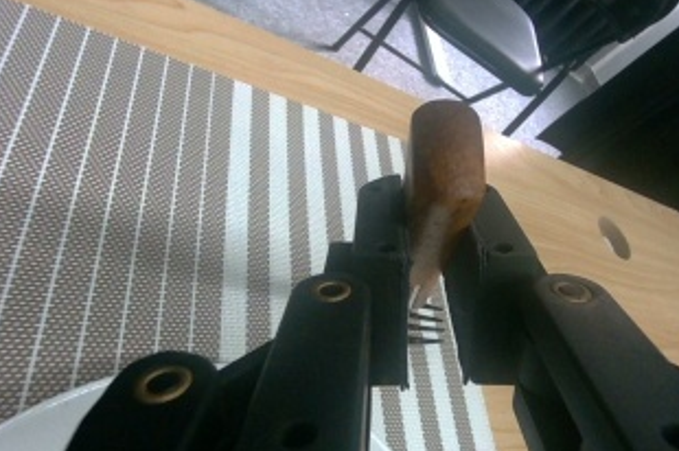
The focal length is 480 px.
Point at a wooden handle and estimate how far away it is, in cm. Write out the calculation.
Location: (445, 176)
Endpoints: (408, 204), (478, 204)
Span in the image = 478 - 408 = 70 px
True span: about 1.2 cm
Depth = focal length * true span / span in the image = 480 * 1.2 / 70 = 8.2 cm
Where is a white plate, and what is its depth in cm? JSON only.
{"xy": [29, 438], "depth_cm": 13.4}
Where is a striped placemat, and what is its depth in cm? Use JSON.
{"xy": [134, 189], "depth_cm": 21.0}
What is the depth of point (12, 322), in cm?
16.0
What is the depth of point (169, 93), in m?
0.248
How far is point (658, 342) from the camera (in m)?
0.421
